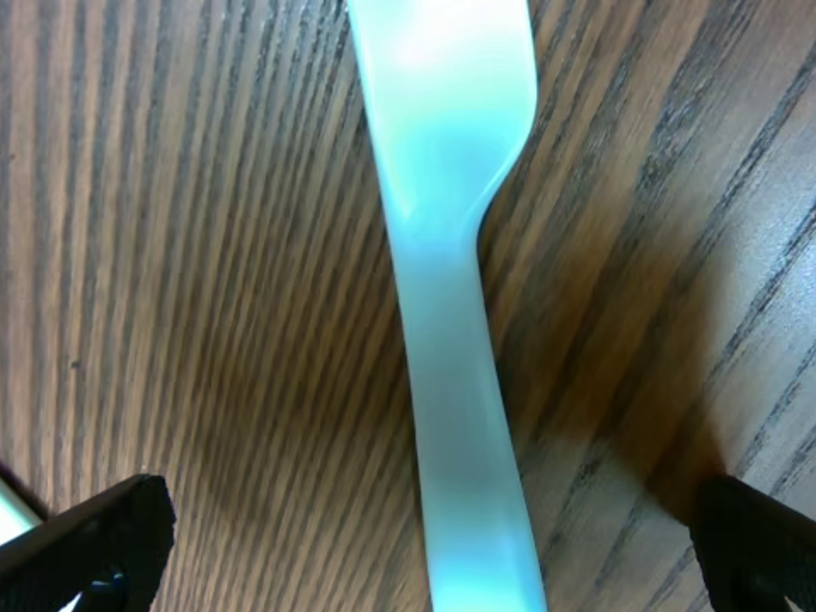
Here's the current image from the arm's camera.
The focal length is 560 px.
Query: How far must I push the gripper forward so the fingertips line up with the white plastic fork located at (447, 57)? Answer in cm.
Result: about 0.8 centimetres
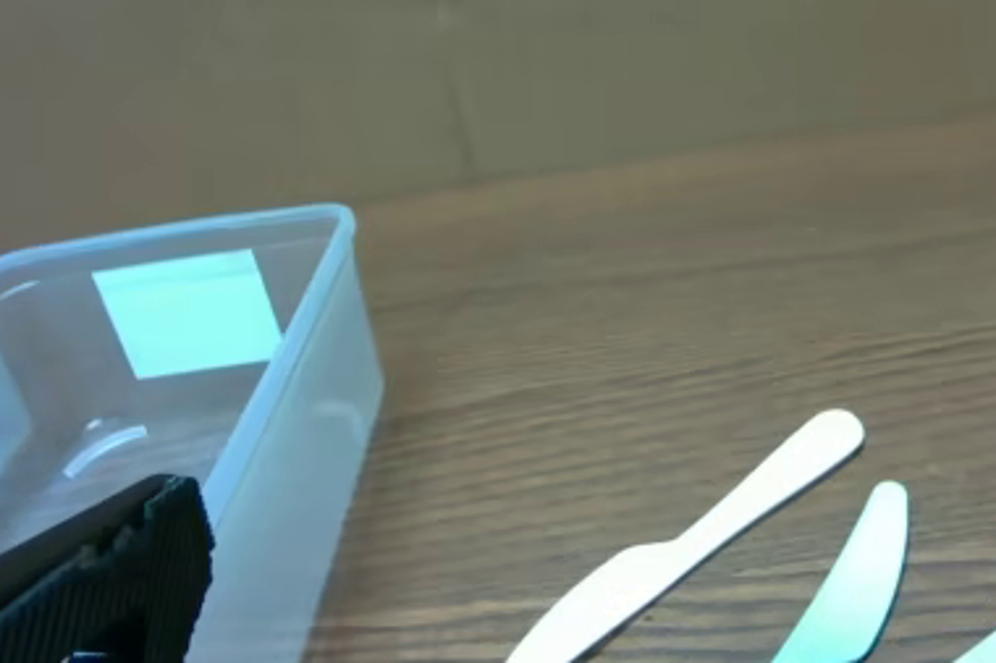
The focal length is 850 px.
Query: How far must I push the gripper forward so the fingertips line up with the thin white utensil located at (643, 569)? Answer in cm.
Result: about 15.5 centimetres
